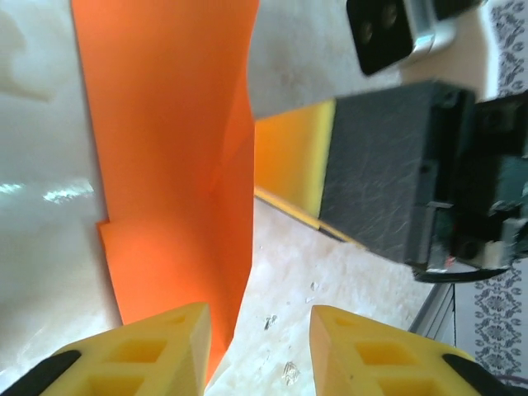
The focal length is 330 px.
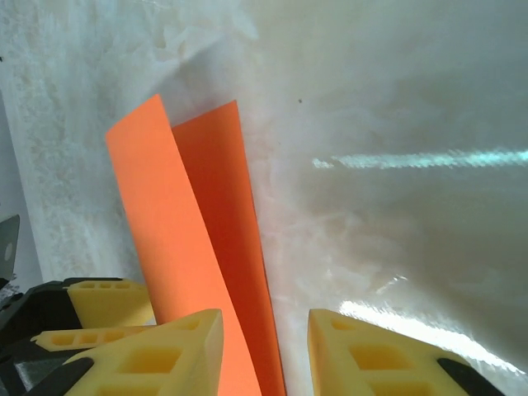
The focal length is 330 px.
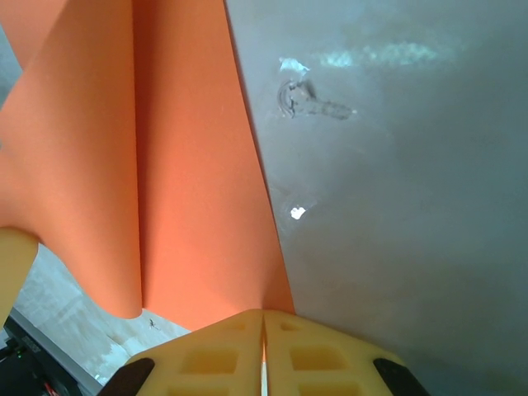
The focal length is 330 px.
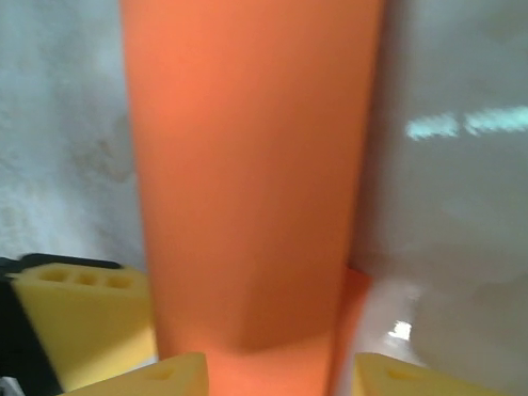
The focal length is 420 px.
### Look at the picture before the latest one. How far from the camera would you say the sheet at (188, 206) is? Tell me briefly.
The camera is 86 millimeters from the sheet at (188, 206).

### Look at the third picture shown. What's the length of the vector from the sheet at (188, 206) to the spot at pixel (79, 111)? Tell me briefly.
roughly 34 millimeters

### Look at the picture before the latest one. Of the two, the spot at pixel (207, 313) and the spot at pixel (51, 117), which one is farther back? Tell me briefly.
Looks like the spot at pixel (207, 313).

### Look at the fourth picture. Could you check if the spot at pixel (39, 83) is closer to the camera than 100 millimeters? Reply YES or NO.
NO.

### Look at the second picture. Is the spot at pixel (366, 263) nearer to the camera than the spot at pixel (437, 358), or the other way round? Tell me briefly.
The closer one is the spot at pixel (437, 358).

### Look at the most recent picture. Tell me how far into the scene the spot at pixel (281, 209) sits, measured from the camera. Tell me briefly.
I'd estimate 101 millimeters.

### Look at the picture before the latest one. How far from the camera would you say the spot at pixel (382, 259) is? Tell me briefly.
Depth: 63 millimeters.

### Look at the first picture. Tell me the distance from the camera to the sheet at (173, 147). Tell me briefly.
Maybe 134 millimeters.

